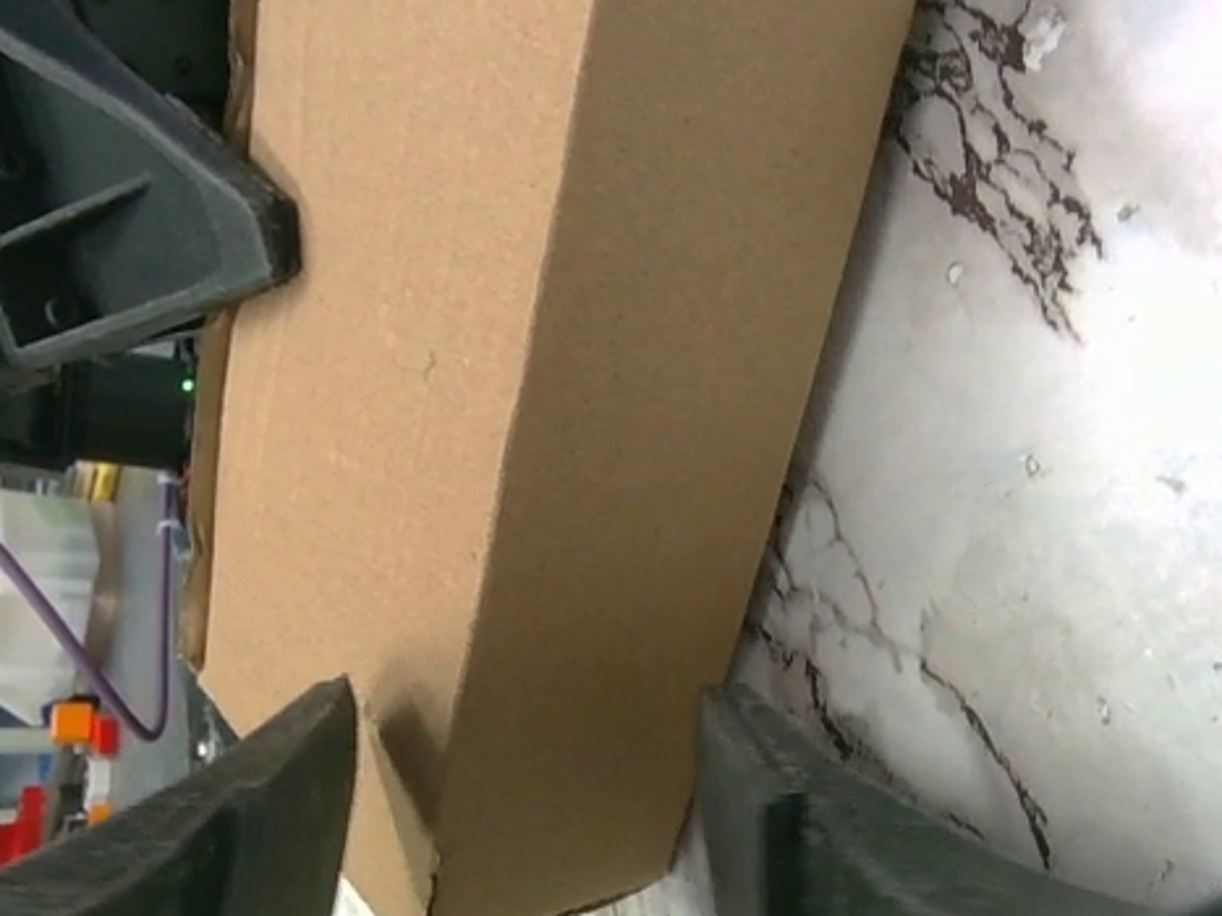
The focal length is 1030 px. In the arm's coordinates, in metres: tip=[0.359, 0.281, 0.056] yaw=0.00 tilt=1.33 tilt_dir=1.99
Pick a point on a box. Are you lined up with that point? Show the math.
Box: pixel (571, 160)
Where the gripper would land if lowered straight down: (525, 699)
Error right in the picture ≈ 0.042 m
Error up in the picture ≈ 0.056 m
Picture right, in the arm's axes = (cos(yaw), sin(yaw)) = (cos(0.00), sin(0.00)) = (1.000, 0.000)
Picture up, in the arm's axes = (-sin(yaw), cos(yaw)) = (0.000, 1.000)
Move = error right × picture right + error up × picture up = 0.042 × (1.000, 0.000) + 0.056 × (0.000, 1.000) = (0.042, 0.056) m
New position = tip + move = (0.359, 0.281) + (0.042, 0.056) = (0.401, 0.337) m
Length of the move = √(0.042² + 0.056²) = 0.070 m
Lined up (within 0.02 m)? 0.070 ≥ 0.02, so no
